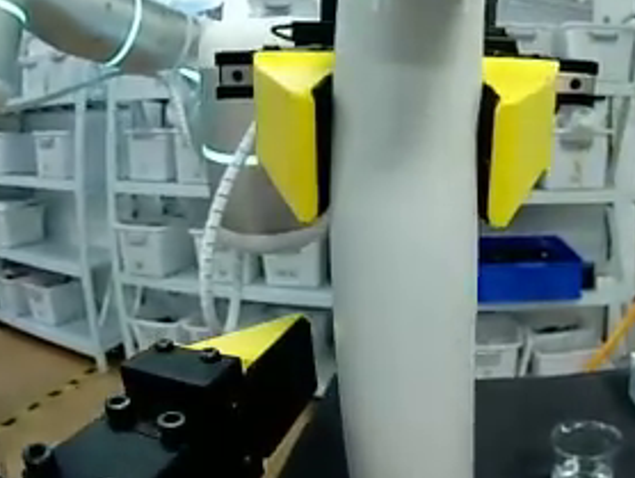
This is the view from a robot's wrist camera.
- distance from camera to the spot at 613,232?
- 76.7 inches
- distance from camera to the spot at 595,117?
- 56.4 inches
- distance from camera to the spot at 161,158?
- 84.4 inches
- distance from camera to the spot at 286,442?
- 71.3 inches
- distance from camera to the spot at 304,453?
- 20.9 inches
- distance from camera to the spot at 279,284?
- 82.8 inches
